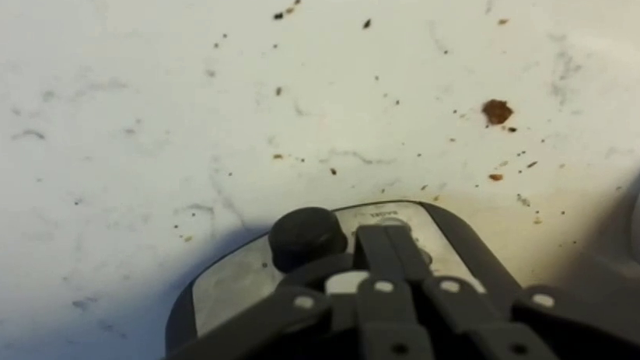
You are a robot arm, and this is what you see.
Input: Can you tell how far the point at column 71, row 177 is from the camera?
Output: 22 centimetres
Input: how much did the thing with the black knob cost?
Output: can't tell from a photo
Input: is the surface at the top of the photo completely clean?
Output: no, it has crumbs on it
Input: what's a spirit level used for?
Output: it's used to check whether a surface is perfectly horizontal or vertical.
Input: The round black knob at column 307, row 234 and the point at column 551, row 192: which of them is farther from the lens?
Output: the point at column 551, row 192
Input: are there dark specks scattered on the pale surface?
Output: yes, quite a few
